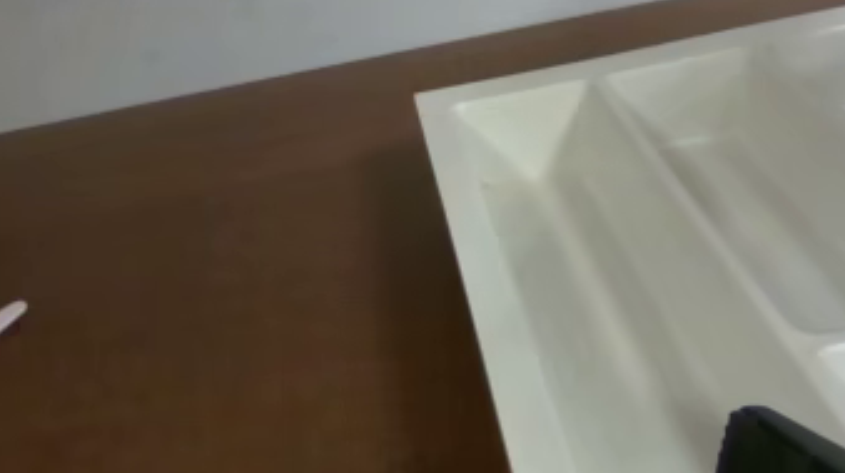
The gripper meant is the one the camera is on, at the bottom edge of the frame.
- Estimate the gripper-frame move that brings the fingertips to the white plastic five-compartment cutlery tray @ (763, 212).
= Right 194 mm, down 110 mm, forward 255 mm
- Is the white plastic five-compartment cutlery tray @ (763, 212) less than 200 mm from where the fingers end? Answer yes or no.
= No
